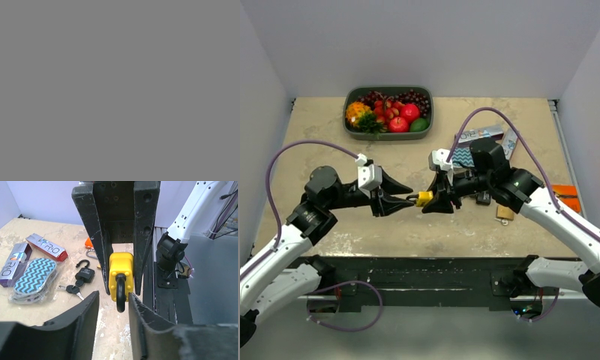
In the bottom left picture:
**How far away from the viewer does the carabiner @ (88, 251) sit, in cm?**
61.9cm

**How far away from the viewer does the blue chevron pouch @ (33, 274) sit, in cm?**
44.9cm

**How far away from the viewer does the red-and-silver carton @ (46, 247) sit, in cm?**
55.9cm

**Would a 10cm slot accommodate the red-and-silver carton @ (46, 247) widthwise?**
yes

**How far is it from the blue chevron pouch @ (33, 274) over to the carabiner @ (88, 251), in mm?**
236mm

